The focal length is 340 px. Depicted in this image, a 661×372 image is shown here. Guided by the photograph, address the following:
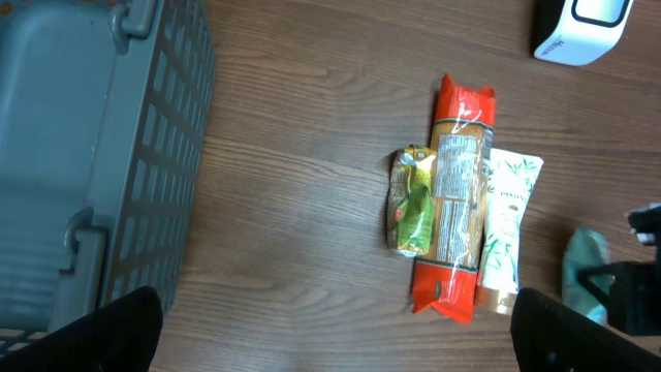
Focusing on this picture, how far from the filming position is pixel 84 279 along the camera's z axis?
14.9 cm

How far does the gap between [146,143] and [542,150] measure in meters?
0.49

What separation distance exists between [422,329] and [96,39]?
1.786ft

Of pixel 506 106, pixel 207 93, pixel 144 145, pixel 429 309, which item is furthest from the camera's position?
pixel 506 106

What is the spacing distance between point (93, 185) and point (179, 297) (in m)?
0.28

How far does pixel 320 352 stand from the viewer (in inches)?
16.50

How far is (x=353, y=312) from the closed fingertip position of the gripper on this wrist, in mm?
356

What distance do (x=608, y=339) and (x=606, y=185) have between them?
0.54m

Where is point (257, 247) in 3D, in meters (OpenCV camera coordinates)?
(-0.094, 0.076, 0.422)

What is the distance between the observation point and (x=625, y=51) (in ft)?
1.65

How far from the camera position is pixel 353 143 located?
17.58 inches

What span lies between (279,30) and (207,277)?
335 mm

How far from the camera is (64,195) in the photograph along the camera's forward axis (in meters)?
0.38

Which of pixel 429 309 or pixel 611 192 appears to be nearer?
pixel 429 309

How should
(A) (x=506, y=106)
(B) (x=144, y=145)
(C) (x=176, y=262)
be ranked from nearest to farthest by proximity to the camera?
1. (B) (x=144, y=145)
2. (C) (x=176, y=262)
3. (A) (x=506, y=106)

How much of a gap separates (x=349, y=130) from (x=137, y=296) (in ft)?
1.25

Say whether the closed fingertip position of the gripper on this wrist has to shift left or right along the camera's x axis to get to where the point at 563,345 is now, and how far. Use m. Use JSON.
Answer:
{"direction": "right", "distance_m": 0.051}

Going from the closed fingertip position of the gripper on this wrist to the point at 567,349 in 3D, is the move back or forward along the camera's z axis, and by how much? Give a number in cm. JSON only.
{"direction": "back", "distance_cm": 2.5}

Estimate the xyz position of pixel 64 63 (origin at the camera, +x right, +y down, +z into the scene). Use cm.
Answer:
(-31.9, -14.7, 39.6)

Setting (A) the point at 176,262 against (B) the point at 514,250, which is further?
(B) the point at 514,250

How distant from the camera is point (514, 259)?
1.341 feet

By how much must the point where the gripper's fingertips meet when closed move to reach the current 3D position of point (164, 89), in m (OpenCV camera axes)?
(-0.110, -0.098, 0.125)

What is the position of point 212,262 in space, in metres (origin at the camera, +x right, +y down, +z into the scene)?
(-0.149, 0.094, 0.415)

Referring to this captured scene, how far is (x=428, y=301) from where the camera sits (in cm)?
40.3

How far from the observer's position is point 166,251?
0.30 metres

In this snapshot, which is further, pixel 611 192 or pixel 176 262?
pixel 611 192

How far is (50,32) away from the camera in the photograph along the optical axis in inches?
15.61
